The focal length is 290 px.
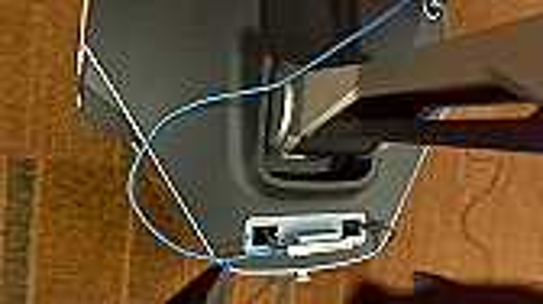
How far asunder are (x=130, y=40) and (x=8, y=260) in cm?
56.4

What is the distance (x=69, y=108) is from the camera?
611mm

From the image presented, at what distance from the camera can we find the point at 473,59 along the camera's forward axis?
0.584ft

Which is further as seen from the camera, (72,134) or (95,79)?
(72,134)

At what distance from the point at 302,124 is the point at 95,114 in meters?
0.30

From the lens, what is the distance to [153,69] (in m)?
0.37

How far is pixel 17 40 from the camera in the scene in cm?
57.2

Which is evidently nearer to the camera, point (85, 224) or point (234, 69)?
point (234, 69)

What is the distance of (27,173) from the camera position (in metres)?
0.60

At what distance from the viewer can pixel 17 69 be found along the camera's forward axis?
1.893 ft

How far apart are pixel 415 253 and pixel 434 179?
28.7 centimetres

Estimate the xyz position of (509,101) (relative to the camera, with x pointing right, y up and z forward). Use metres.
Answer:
(0.177, 0.038, 0.218)

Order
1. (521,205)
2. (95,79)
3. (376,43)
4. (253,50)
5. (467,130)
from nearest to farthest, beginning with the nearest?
(467,130)
(95,79)
(253,50)
(376,43)
(521,205)

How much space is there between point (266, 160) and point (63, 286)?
0.55m

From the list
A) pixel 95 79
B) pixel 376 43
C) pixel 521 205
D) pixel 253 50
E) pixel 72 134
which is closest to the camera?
pixel 95 79

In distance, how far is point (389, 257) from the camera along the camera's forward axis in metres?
1.04

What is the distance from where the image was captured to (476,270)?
4.047 ft

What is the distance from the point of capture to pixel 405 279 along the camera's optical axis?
1.07 m

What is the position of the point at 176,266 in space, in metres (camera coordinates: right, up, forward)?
(-0.232, -0.279, 0.714)

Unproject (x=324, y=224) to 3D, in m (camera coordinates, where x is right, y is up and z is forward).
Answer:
(0.084, -0.115, 0.464)

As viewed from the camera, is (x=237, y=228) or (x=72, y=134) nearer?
(x=237, y=228)

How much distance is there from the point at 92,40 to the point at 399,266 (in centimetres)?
112.6

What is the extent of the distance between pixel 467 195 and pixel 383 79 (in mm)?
1179
